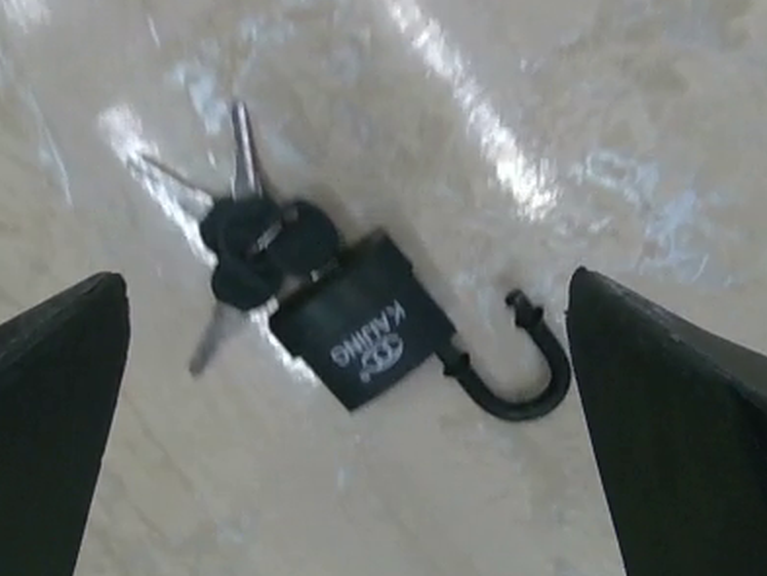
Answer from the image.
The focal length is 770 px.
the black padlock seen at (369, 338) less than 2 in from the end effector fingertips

no

